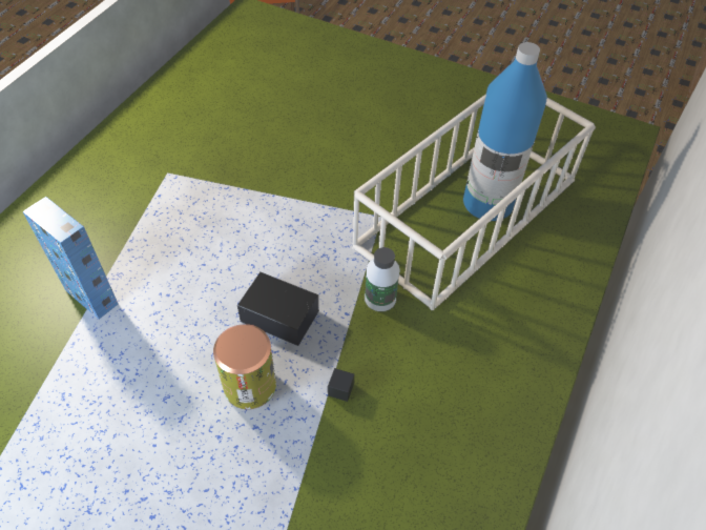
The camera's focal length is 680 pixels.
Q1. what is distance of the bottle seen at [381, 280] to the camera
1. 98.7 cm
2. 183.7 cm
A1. 1. 98.7 cm

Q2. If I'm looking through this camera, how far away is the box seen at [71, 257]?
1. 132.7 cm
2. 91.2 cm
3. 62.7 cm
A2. 2. 91.2 cm

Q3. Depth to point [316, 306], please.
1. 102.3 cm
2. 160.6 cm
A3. 1. 102.3 cm

